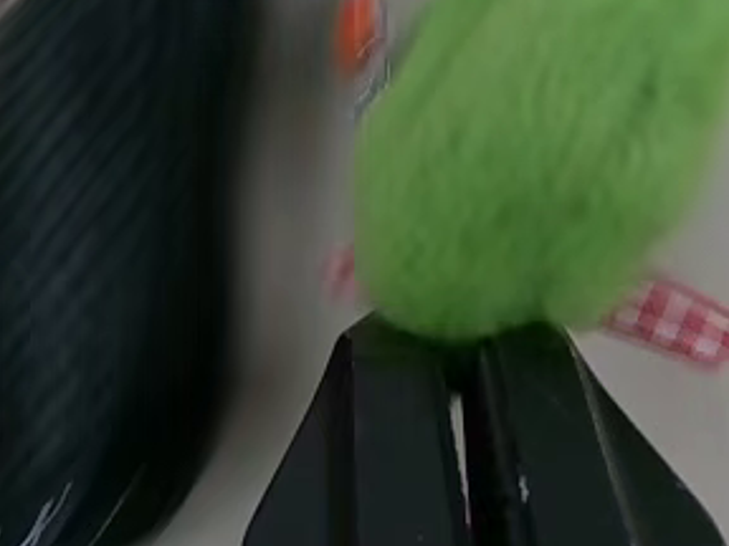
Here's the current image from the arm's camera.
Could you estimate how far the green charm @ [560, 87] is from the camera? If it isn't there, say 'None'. Roughly 0.077m.
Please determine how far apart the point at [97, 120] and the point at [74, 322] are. Roughly 0.030m.
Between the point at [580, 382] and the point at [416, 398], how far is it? Roughly 0.012m.
